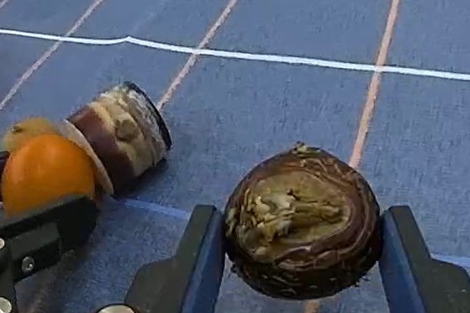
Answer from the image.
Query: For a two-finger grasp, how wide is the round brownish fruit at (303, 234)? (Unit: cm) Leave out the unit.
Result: 3.5
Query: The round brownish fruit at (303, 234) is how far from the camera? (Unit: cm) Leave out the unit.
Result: 10.6
